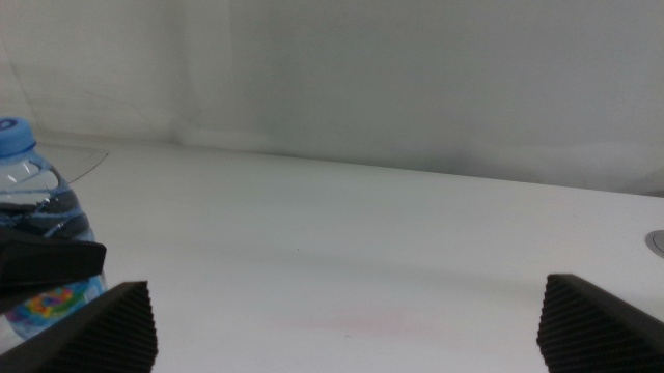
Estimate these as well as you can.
<question>In which direction and by how much should the end effector translate sideways to align with the bottle at <29, 197>?
Options: left: 18.1 centimeters | right: 18.1 centimeters</question>
<answer>left: 18.1 centimeters</answer>
<question>Suppose you drive the end effector forward by 7 centimeters. Would you still come up short of the bottle at <29, 197>?
Options: No | Yes</question>
<answer>Yes</answer>
